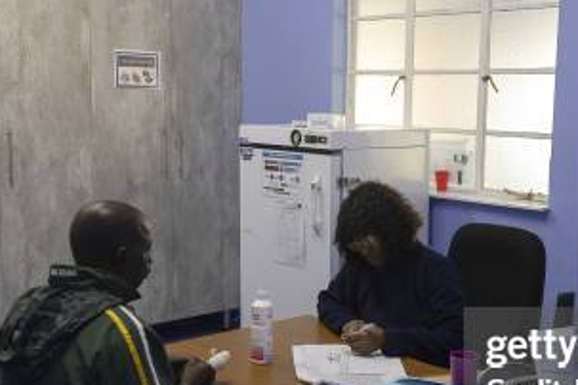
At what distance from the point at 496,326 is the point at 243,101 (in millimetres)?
3463

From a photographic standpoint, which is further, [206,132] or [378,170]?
[206,132]

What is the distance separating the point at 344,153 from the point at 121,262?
209 cm

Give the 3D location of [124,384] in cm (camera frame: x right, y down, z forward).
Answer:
(-34, 40, 178)

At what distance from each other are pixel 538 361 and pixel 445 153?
342 cm

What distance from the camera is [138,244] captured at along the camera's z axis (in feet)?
6.91

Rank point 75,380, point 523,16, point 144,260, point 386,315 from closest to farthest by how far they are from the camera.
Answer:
point 75,380 < point 144,260 < point 386,315 < point 523,16

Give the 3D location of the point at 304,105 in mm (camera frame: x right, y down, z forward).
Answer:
(95, -511, 5053)

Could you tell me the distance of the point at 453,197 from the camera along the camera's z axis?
4.24 m

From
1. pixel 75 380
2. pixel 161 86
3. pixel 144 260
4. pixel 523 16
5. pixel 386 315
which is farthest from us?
pixel 161 86

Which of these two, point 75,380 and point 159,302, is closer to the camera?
point 75,380

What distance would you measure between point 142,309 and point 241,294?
554 millimetres

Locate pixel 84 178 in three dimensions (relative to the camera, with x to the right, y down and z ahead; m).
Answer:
(-1.06, -0.07, 4.52)

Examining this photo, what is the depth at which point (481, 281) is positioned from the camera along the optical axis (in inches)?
119

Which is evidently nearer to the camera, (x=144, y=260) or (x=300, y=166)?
(x=144, y=260)

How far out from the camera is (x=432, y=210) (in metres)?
4.40

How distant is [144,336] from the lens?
183 centimetres

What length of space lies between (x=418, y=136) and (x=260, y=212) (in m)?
0.92

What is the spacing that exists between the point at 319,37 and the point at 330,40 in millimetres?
96

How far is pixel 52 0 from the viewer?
4.33 m

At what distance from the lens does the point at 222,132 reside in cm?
507

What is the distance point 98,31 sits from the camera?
4.51 m

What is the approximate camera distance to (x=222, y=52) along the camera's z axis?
5.04m
